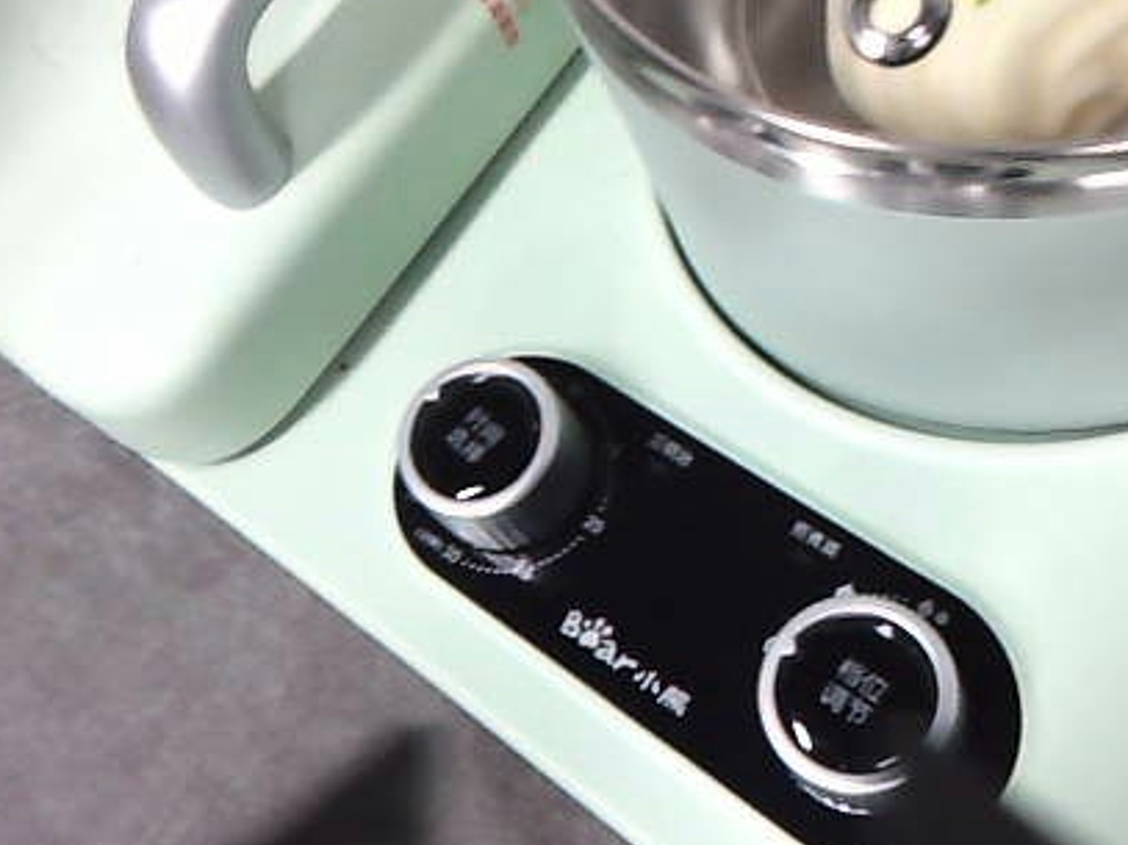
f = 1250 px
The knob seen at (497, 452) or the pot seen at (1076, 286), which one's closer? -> The pot
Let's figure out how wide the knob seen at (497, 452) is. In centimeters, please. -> ~4 cm
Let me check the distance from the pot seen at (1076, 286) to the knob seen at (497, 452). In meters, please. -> ~0.11 m
